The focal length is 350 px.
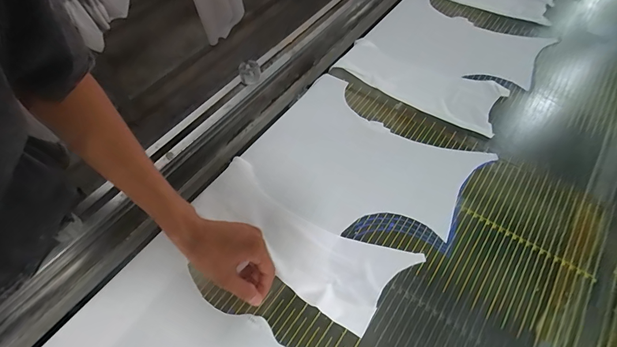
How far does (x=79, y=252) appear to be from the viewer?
0.501 metres

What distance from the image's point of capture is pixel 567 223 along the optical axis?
0.536 m

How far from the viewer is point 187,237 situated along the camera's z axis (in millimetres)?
400

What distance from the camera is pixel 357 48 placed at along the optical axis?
2.535 feet

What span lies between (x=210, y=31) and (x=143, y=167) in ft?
4.397

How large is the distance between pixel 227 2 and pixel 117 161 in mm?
1328

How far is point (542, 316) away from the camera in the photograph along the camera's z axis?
1.537 ft

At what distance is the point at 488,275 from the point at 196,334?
408mm

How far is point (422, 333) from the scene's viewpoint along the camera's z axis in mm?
454

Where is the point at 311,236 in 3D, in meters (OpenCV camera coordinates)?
(0.005, 0.094, 0.526)

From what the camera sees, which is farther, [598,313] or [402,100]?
[402,100]

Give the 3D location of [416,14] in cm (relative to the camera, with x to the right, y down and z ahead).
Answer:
(28.0, -41.2, 90.8)

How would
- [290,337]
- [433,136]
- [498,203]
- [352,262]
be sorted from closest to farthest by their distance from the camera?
[290,337] < [352,262] < [498,203] < [433,136]

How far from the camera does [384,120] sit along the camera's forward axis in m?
0.658

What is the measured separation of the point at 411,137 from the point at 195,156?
0.385m

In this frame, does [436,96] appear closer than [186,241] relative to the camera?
No

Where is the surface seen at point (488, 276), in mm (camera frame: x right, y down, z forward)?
(255, 146, 496)

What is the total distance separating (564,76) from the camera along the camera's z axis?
762mm

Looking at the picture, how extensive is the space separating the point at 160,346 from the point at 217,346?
0.241ft

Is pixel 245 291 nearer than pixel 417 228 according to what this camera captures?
Yes

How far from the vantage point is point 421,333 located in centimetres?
45.4

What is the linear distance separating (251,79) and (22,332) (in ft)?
1.667

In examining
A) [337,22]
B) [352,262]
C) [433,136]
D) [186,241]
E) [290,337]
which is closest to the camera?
[186,241]
